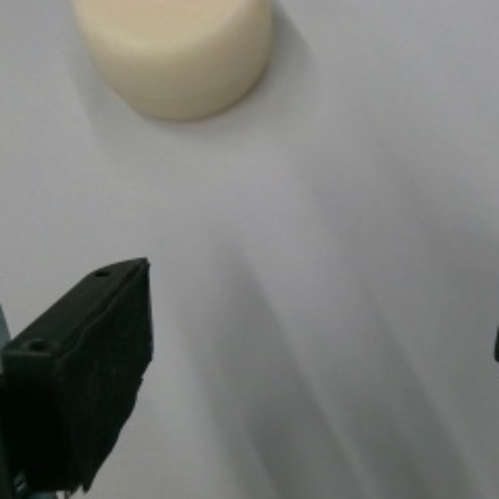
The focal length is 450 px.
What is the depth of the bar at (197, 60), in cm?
14.8
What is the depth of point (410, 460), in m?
0.128
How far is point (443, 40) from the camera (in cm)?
16.7
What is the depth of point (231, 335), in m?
0.142
